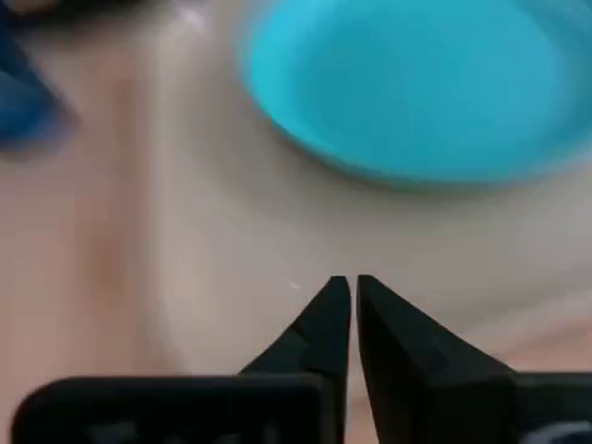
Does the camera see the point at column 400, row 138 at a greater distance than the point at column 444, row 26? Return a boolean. False
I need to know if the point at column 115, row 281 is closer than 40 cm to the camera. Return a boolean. True
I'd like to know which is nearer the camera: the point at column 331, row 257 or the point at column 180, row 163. That's the point at column 331, row 257.
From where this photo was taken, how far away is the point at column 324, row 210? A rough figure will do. Around 22 cm.
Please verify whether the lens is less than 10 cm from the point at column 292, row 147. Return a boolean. False
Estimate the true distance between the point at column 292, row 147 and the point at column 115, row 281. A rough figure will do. About 13 cm.
